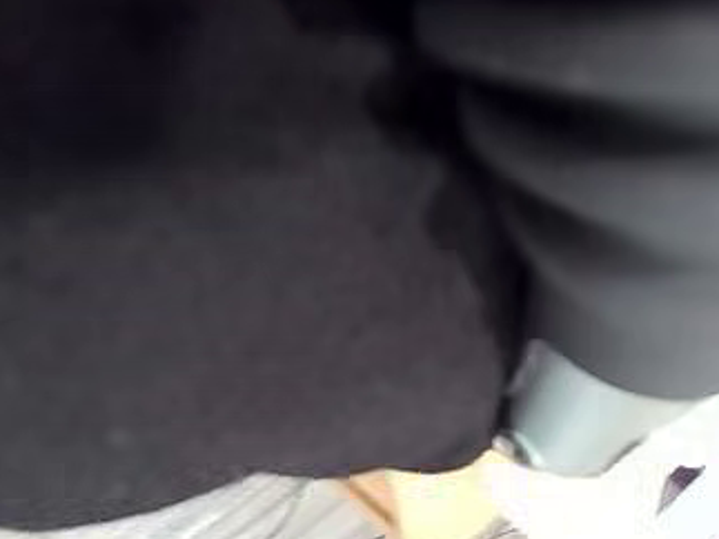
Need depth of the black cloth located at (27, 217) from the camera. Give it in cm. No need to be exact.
7cm.

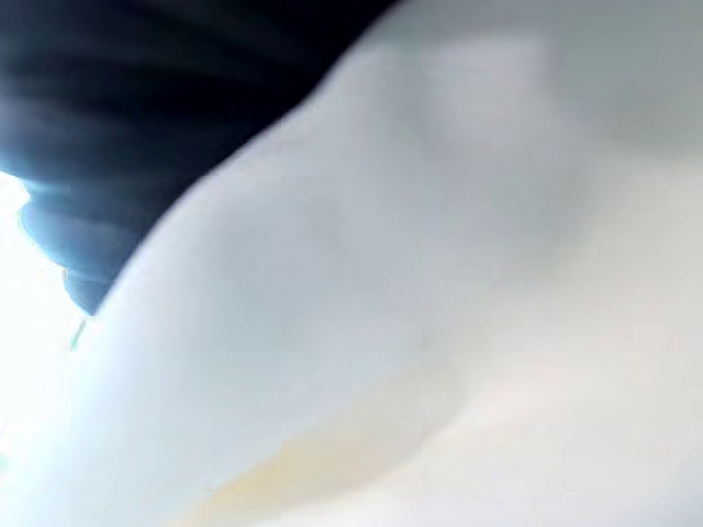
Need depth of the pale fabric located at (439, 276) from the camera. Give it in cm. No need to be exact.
5cm.

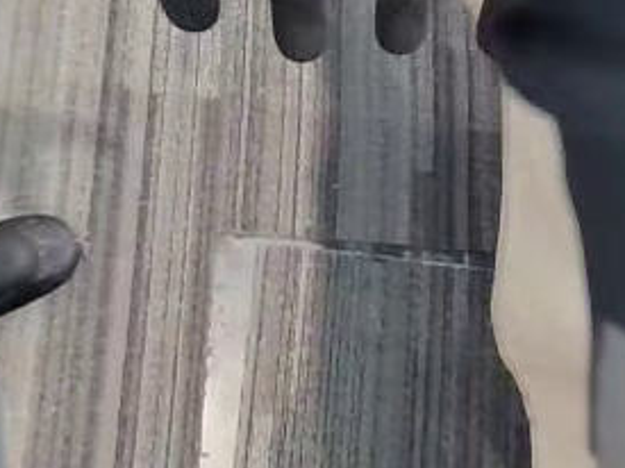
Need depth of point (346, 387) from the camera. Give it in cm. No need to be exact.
61cm.

